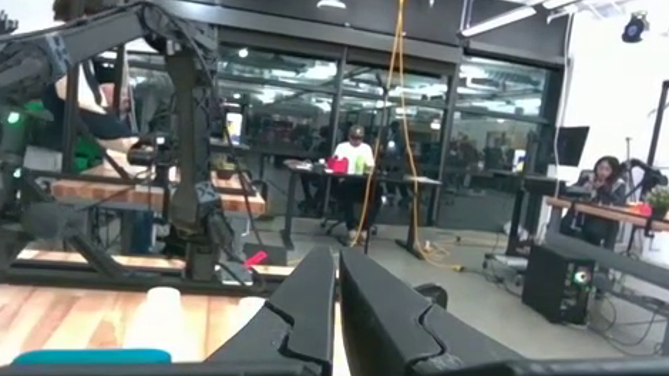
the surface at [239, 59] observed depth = 440 centimeters
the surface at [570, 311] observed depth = 306 centimeters
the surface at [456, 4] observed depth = 472 centimeters
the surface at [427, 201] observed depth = 497 centimeters
